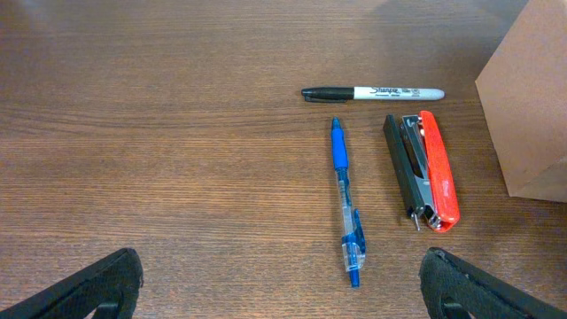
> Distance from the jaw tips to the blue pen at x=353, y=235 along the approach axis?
3.4 in.
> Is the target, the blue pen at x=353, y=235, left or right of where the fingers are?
Right.
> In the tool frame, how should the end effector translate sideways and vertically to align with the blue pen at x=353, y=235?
1.9 in right, 2.5 in down.
